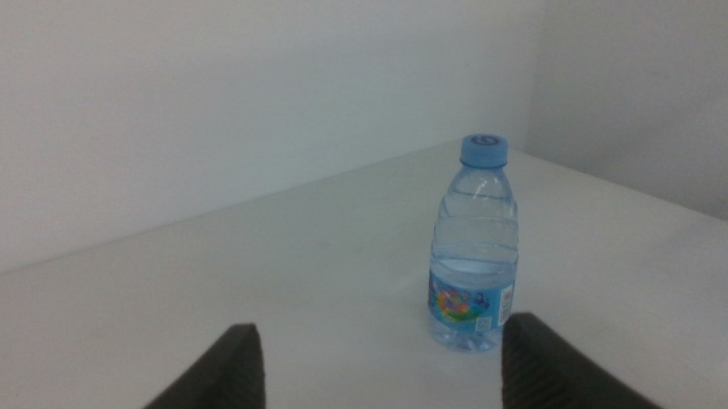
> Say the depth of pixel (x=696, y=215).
approx. 27.8 inches
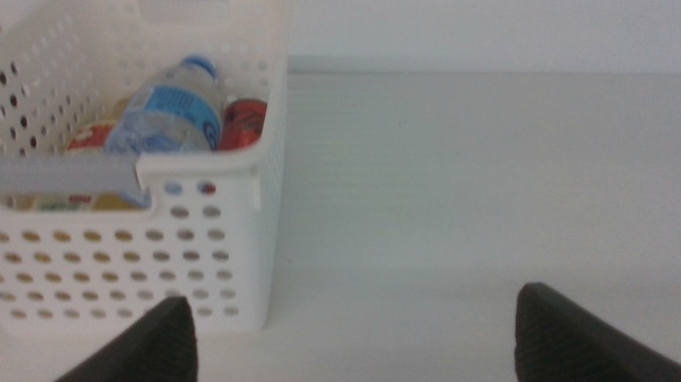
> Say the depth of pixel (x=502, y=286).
approx. 14.5 inches
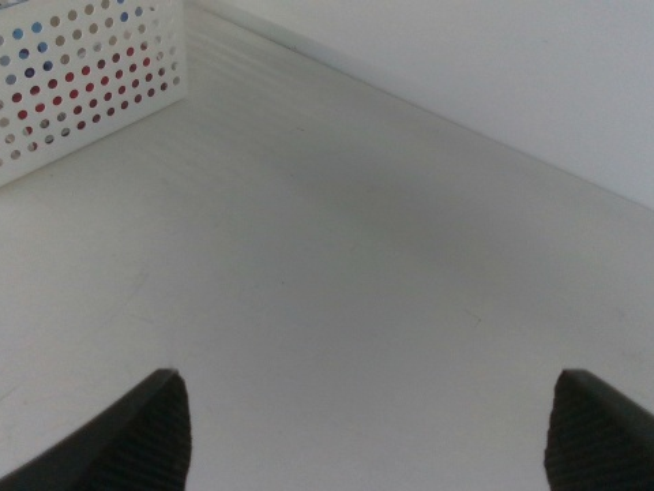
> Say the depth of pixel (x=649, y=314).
approx. 17.9 inches
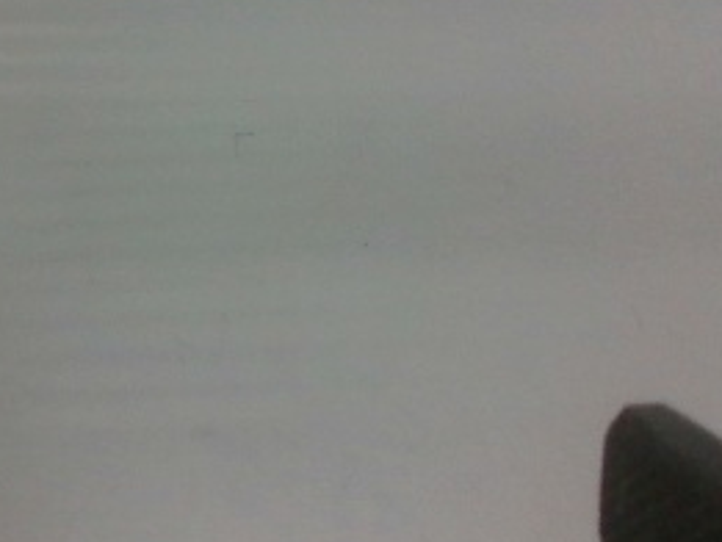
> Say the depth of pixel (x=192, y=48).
approx. 23.0 inches
